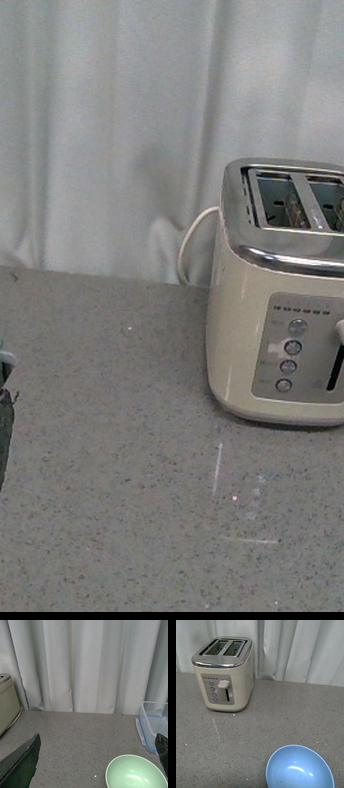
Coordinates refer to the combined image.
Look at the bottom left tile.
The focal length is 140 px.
Operator: Now find how far the spot at pixel (153, 637) is from the spot at pixel (60, 681). Report lengths in mm. Roughly is fine. Use a full sentence.
Robot: The 3D distance between the spot at pixel (60, 681) and the spot at pixel (153, 637) comes to 372 mm.
Operator: Now find how far the spot at pixel (112, 649) is from the spot at pixel (93, 668). Report lengths in mm. Roughly is fine. Use a full sentence.
Robot: The 3D distance between the spot at pixel (93, 668) and the spot at pixel (112, 649) comes to 100 mm.
Operator: Now find how far the spot at pixel (106, 750) is from the spot at pixel (6, 771). Report lengths in mm. Roughly is fine. Use a full sentence.
Robot: The 3D distance between the spot at pixel (6, 771) and the spot at pixel (106, 750) comes to 418 mm.
Operator: Under 300 mm from the camera, the spot at pixel (153, 637)?
Robot: No
Operator: Out of the spot at pixel (6, 771) and the spot at pixel (112, 649), which is closer in? Use a full sentence.
Robot: Out of the spot at pixel (6, 771) and the spot at pixel (112, 649), closest to the camera is the spot at pixel (6, 771).
